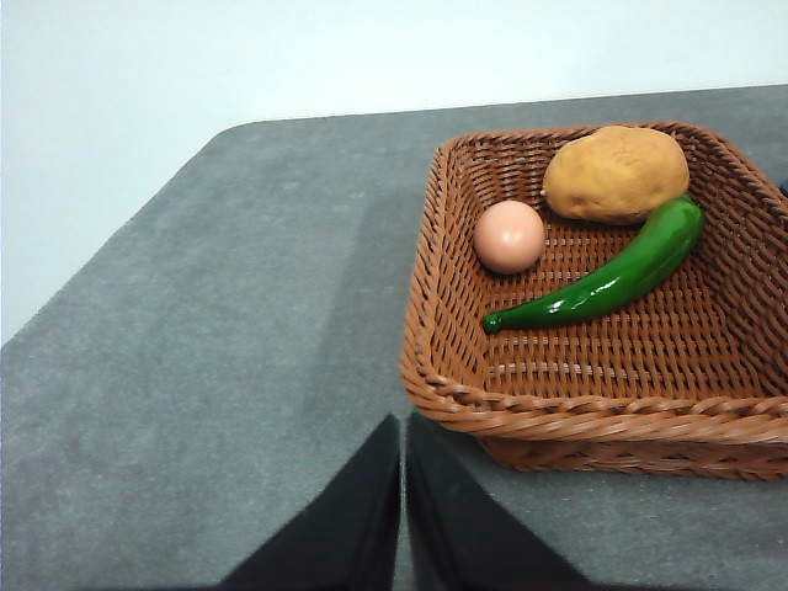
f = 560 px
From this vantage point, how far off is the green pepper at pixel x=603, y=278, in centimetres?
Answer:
I'd say 30.2 cm.
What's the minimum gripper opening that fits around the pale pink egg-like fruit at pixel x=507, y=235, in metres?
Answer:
0.043 m wide.
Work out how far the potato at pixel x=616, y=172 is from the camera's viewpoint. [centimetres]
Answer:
Maybe 35.4 cm.
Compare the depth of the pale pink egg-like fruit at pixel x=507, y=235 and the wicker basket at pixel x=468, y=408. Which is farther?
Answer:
The pale pink egg-like fruit is further away.
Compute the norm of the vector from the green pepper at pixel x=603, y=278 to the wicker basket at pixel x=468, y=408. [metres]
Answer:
That's roughly 0.143 m.
